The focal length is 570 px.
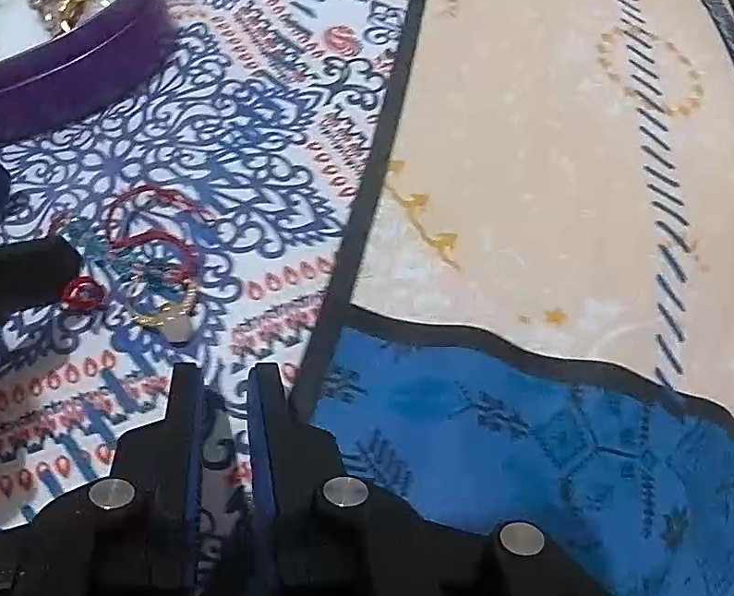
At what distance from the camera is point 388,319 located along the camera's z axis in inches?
5.95

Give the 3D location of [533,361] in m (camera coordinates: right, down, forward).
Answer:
(0.046, 0.017, 0.150)

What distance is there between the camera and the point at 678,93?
211 millimetres

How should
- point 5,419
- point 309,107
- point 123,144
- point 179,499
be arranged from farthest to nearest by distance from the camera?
1. point 309,107
2. point 123,144
3. point 5,419
4. point 179,499

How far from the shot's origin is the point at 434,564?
7.5 centimetres

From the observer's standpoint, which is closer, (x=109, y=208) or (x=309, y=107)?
(x=109, y=208)

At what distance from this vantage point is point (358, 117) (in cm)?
18.4

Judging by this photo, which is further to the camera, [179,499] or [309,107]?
[309,107]

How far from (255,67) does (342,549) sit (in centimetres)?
16.9

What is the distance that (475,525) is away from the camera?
11.8 centimetres

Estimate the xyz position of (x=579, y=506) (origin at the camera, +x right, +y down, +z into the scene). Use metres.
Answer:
(0.054, 0.050, 0.125)

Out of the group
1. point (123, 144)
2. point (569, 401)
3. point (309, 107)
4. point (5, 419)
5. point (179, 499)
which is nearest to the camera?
point (179, 499)

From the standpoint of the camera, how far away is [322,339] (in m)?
0.142

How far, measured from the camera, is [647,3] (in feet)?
0.796

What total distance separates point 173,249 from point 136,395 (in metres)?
0.043

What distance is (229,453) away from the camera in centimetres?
12.1

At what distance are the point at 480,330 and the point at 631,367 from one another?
0.159 feet

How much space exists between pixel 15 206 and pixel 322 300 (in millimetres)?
100

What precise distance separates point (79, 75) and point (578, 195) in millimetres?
169

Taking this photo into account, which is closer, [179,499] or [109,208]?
[179,499]

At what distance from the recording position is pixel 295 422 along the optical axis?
0.330 feet

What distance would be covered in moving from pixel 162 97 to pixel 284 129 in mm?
44

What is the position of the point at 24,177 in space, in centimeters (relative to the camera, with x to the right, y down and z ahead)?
(-10.8, -3.8, 15.5)
